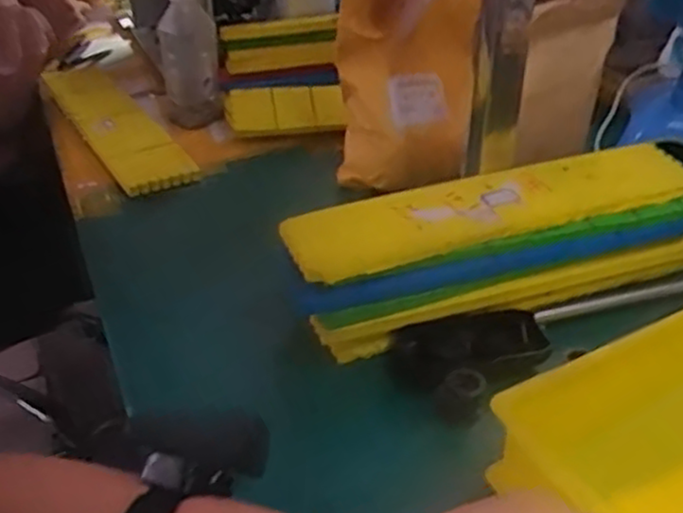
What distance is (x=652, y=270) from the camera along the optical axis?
658 millimetres

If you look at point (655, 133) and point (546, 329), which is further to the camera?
point (655, 133)

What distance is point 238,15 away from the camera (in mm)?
1042

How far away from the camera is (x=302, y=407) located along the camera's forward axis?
22.61 inches

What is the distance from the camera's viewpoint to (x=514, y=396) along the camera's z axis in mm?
458

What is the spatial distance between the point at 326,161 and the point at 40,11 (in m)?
0.500

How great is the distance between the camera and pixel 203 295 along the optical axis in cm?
62.2

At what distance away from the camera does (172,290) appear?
2.113 feet

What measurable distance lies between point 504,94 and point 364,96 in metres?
0.158

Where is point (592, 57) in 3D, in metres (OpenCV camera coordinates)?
(0.221, -0.175, 0.683)

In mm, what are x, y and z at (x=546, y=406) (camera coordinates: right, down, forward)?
(127, 93, 469)

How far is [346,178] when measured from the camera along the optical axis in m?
0.779

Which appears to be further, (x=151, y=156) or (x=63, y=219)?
(x=63, y=219)

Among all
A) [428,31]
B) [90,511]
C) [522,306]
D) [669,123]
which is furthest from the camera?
[669,123]

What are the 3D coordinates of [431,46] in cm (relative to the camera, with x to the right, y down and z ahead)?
(8.7, -20.3, 74.3)

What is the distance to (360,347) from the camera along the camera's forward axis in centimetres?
57.3

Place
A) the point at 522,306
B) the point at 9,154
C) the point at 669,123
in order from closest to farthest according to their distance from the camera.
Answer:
the point at 522,306
the point at 669,123
the point at 9,154

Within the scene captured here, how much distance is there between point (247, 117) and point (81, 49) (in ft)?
1.304

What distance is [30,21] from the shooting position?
3.231 ft

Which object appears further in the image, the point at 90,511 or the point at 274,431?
the point at 274,431

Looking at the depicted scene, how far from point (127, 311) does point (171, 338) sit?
0.064m

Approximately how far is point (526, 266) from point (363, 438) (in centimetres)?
18.5

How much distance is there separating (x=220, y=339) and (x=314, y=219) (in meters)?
0.122
